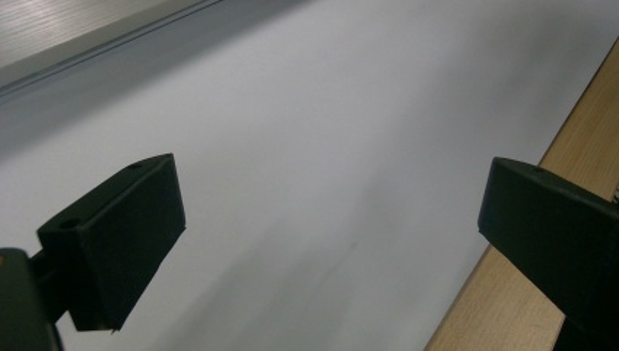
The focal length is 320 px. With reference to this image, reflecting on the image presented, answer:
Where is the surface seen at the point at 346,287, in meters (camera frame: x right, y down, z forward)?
(0.015, 0.045, 0.128)

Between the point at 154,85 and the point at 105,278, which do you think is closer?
the point at 105,278

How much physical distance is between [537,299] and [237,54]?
0.706 ft

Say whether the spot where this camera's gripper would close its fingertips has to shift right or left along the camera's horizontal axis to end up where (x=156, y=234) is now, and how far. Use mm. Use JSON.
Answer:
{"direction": "left", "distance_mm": 49}

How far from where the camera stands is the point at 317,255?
135 mm

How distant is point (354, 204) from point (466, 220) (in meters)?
0.054

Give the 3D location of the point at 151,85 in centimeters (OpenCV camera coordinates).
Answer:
(-9.3, -5.3, 18.6)

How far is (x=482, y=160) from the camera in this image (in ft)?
0.563

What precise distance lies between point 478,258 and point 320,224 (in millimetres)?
71

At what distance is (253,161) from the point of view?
160 mm

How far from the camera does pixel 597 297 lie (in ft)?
0.200

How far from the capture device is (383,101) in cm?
19.2

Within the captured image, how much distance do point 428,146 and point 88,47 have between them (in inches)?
8.11

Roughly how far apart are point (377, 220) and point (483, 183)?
6.3 centimetres

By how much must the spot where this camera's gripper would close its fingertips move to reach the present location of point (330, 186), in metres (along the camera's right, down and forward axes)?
(0.000, 0.003, 0.043)

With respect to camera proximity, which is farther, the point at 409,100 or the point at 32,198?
the point at 409,100

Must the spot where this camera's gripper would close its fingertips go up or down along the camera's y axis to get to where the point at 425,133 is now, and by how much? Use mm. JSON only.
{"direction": "up", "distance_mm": 26}

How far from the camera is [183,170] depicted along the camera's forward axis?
154 millimetres

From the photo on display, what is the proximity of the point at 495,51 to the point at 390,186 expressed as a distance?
0.156 m

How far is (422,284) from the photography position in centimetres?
13.0

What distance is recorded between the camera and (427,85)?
204mm

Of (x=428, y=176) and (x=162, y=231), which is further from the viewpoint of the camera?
(x=428, y=176)

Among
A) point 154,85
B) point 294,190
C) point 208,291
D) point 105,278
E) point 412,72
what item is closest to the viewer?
point 105,278

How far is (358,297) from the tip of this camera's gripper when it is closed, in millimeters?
49

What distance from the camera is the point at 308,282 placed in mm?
128

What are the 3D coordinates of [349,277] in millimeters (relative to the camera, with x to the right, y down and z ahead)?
(16, 42, 130)

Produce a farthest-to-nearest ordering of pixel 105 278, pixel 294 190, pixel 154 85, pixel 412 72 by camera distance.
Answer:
pixel 412 72 > pixel 154 85 > pixel 294 190 > pixel 105 278
